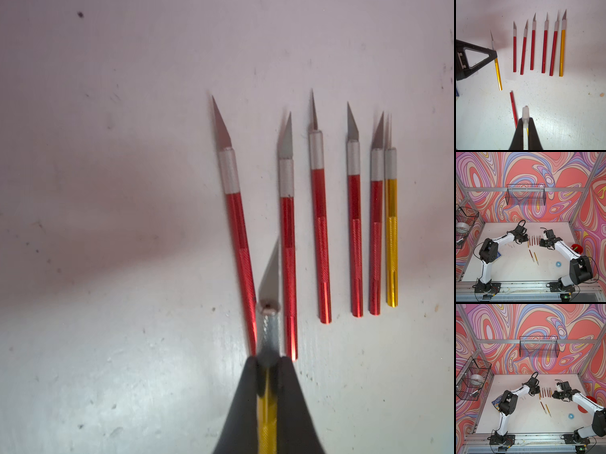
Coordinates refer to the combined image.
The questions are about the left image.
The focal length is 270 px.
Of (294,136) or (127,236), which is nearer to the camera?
(127,236)

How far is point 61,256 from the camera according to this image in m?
0.12

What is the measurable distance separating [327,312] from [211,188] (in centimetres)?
10.6

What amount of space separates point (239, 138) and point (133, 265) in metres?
0.08

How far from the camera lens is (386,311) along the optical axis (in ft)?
0.66

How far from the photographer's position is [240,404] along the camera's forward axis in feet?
0.24

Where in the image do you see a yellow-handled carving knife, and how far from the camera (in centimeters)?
(267, 413), 9.2 centimeters

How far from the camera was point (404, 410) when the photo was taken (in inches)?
8.85

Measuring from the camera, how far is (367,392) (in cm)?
20.1

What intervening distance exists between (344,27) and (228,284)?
0.537 feet

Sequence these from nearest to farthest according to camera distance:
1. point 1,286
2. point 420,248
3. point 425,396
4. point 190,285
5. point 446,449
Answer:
point 1,286
point 190,285
point 420,248
point 425,396
point 446,449

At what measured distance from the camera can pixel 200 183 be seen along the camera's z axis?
5.30 inches

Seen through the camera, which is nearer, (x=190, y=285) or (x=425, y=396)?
(x=190, y=285)

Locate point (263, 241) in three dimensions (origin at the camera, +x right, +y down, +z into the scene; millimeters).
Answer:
(22, 8, 151)

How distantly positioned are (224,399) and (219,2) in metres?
0.19

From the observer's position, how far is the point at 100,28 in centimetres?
11.4

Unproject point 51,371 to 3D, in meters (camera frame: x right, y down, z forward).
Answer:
(-0.069, 0.054, 0.121)

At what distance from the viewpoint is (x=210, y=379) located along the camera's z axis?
148 millimetres
